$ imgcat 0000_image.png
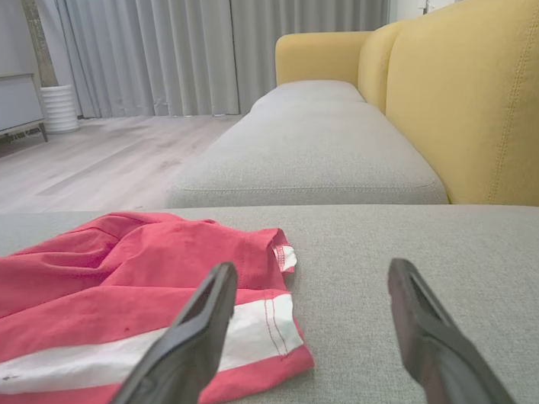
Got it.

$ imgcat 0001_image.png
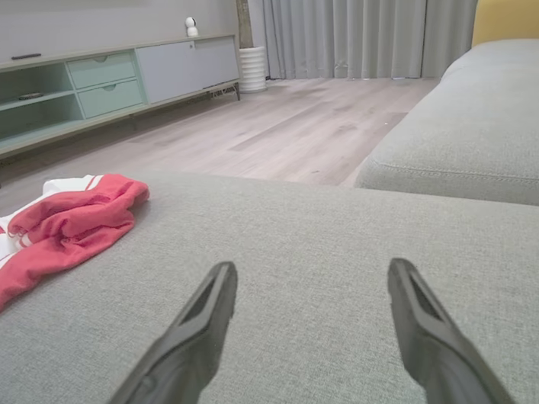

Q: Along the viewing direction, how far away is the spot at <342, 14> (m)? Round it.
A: 3.63
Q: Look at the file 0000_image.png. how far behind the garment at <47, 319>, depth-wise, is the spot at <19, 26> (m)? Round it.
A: 3.05
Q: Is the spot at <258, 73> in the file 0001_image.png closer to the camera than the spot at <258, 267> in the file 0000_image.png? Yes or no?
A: no
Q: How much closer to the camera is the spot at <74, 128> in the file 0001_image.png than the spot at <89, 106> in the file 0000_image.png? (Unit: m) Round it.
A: 1.94
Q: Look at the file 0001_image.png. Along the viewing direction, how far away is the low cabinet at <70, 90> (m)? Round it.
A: 2.10
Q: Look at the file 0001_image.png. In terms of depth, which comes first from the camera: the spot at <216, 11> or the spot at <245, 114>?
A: spot at <245, 114>
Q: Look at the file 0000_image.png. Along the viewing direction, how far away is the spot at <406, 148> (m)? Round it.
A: 0.87
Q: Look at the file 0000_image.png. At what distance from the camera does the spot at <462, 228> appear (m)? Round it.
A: 0.40
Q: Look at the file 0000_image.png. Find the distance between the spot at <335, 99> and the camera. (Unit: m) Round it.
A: 1.73
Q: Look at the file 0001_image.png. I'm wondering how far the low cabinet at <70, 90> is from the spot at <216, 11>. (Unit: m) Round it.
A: 1.77
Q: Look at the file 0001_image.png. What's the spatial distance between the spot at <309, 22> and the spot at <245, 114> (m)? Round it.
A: 1.67
